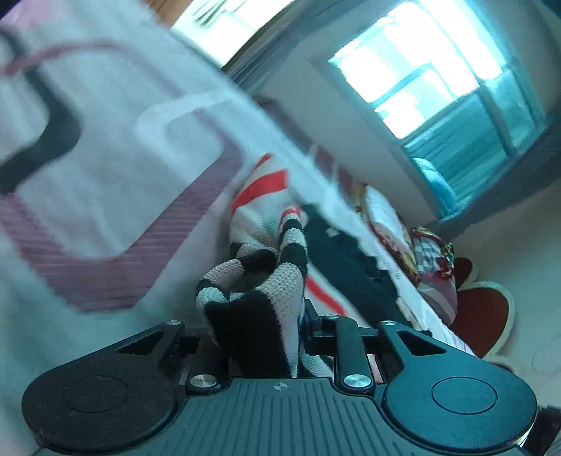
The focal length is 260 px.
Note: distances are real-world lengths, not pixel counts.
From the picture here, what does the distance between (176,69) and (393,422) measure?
0.331m

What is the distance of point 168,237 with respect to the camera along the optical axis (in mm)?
149

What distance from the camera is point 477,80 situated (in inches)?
48.72

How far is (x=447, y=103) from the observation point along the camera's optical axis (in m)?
1.474

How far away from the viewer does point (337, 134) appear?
1.650 m

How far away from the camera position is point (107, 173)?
0.127m

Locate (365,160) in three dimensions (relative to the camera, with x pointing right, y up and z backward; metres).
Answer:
(0.572, 0.592, -1.738)

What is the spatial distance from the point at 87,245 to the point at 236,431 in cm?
11.3

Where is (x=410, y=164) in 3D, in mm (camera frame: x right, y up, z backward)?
(930, 594, -1731)

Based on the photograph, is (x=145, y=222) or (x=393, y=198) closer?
(x=145, y=222)

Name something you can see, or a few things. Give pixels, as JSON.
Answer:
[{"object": "sweater", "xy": [259, 287]}]

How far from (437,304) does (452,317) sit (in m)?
0.213

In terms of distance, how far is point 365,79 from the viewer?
1.554 meters

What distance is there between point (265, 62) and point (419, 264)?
1.577m

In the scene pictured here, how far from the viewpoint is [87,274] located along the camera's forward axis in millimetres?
101

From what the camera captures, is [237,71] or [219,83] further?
[237,71]

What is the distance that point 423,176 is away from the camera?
1797mm

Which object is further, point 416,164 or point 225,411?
point 416,164
